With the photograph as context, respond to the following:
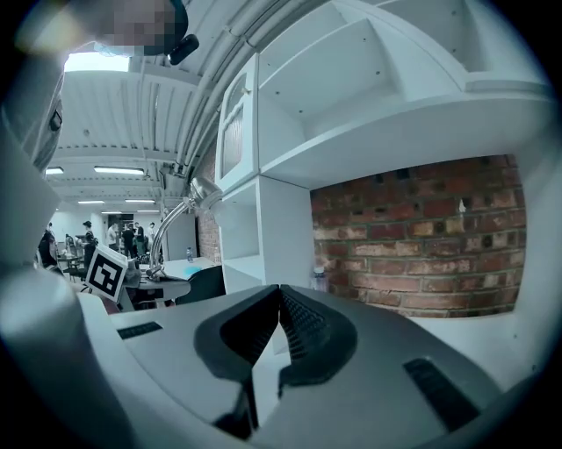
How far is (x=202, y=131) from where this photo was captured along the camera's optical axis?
4.734 feet

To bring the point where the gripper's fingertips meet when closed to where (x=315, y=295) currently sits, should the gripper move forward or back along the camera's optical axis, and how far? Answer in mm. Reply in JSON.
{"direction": "back", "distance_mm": 18}

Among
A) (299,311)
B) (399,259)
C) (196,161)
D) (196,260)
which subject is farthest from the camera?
(196,161)

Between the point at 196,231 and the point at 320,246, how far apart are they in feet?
7.69

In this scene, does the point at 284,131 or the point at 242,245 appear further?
the point at 242,245

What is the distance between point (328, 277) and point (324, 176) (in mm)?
389

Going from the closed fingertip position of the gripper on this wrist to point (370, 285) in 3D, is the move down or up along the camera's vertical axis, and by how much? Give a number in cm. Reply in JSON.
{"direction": "down", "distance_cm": 17.1}

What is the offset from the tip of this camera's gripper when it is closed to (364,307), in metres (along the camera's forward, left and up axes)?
(-0.042, -0.057, 0.001)

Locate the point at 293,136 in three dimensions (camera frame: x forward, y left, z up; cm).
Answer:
(42.4, -4.1, 30.5)

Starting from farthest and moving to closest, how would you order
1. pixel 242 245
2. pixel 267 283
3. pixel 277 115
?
1. pixel 242 245
2. pixel 277 115
3. pixel 267 283

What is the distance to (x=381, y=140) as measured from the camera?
174mm

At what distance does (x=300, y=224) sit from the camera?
41.2 centimetres

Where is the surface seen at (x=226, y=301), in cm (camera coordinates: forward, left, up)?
(7.5, 3.7, -5.2)

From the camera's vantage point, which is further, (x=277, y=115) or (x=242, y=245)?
(x=242, y=245)

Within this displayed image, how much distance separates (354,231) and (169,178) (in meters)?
3.97

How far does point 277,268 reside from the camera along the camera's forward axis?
1.070ft

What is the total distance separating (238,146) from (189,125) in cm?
165.4

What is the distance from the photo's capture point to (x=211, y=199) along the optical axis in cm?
24.7

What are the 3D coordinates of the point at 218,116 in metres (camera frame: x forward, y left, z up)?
(1.261, 0.775, 1.280)

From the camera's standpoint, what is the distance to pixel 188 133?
1.44m

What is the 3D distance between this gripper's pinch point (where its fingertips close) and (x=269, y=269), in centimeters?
20.9

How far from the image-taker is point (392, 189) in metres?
0.34

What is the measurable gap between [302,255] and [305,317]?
1.103ft

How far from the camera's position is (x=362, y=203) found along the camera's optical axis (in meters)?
0.41

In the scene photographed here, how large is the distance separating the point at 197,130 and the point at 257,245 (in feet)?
6.04

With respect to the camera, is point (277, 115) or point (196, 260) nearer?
point (277, 115)

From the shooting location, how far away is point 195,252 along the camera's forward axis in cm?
202.6
